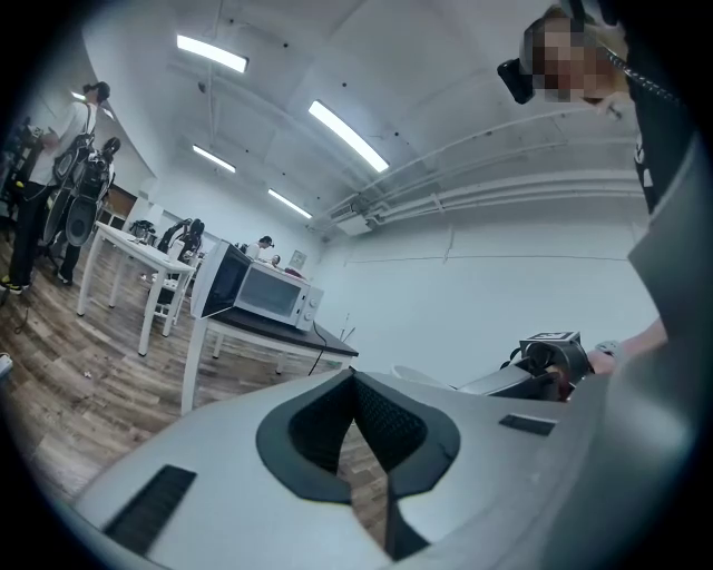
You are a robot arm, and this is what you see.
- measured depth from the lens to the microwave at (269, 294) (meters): 0.80
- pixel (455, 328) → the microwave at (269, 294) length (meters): 1.95
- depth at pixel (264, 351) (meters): 2.06
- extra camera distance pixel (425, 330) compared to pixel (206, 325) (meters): 1.56
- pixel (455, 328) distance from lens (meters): 1.80
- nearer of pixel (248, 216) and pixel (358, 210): pixel (358, 210)
